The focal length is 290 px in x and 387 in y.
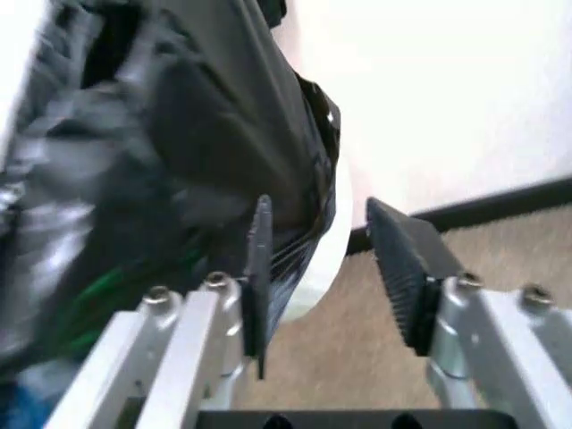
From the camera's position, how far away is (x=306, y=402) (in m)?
0.510

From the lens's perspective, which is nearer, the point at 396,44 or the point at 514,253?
the point at 396,44

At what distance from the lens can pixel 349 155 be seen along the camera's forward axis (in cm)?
52.8

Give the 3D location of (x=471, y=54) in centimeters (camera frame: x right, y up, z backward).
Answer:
(27.8, 17.8, -42.1)

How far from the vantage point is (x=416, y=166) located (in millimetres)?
532

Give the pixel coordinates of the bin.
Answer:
(323, 256)

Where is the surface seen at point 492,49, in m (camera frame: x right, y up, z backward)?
(0.304, 0.182, -0.416)

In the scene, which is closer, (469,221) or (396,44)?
(396,44)

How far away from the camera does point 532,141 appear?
0.490 metres

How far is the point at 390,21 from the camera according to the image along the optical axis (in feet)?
1.329

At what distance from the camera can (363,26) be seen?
1.349ft

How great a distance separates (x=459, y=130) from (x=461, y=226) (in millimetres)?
179

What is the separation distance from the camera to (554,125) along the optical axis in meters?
0.472

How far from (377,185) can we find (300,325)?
10.41 inches

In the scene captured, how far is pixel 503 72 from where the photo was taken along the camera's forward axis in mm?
432

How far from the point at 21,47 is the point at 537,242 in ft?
3.033

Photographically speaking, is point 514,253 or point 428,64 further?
point 514,253

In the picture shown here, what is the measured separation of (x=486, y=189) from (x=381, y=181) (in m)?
0.204
